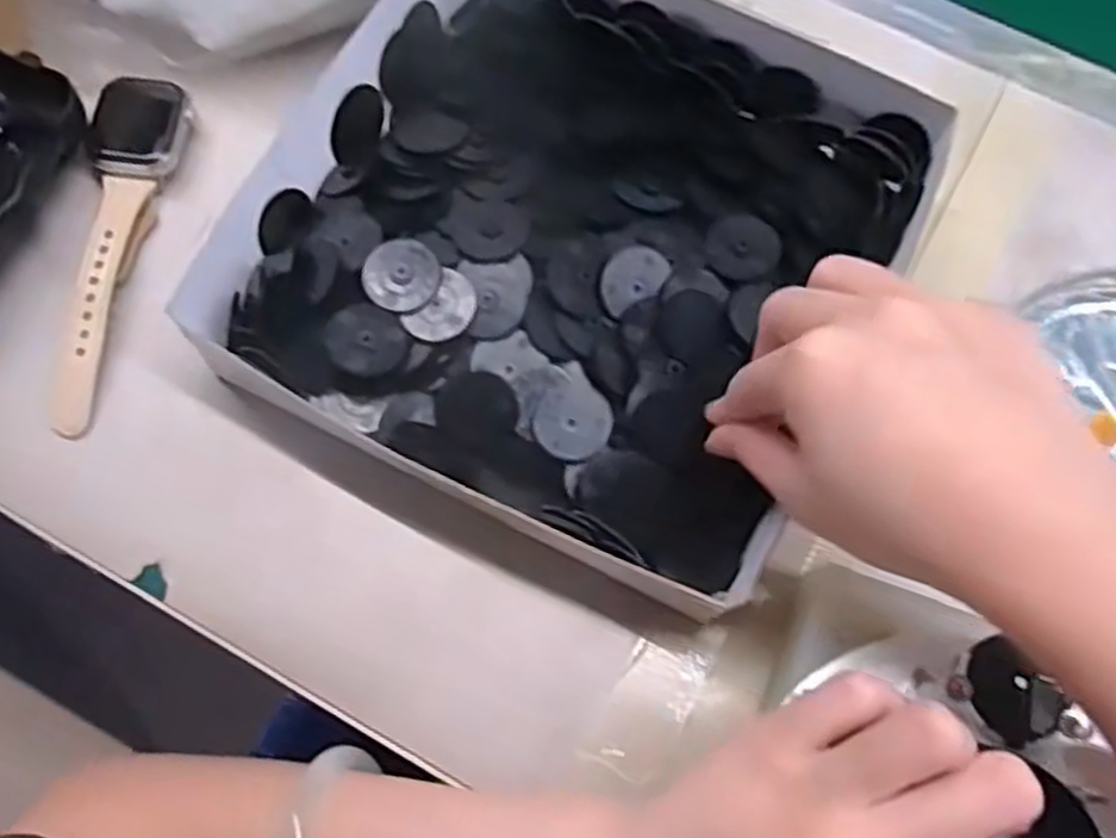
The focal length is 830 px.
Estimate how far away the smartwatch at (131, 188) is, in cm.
31.3
